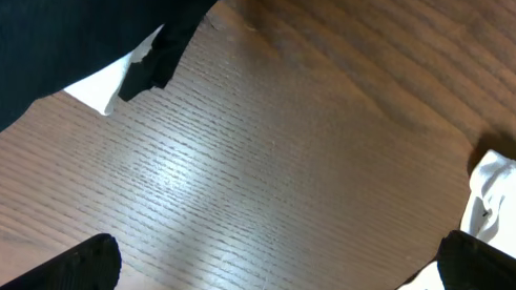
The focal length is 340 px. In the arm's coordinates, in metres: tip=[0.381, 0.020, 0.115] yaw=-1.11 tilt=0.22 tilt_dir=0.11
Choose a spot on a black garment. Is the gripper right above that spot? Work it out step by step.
Black garment: pixel (54, 4)
Going straight down, the gripper lands at: (263, 133)
Error right in the image ≈ -0.065 m
Error up in the image ≈ 0.067 m
Image right, in the arm's axes = (cos(yaw), sin(yaw)) = (cos(-1.11), sin(-1.11)) = (0.445, -0.896)
Image up, in the arm's axes = (-sin(yaw), cos(yaw)) = (0.896, 0.445)
Move = error right * image right + error up * image up = -0.065 * (0.445, -0.896) + 0.067 * (0.896, 0.445) = (0.031, 0.088) m
New position = tip + move = (0.381, 0.020) + (0.031, 0.088) = (0.412, 0.108) m
Length of the move = sqrt(0.031^2 + 0.088^2) = 0.093 m
Lined up (within 0.02 m)? 0.093 >= 0.02, so no
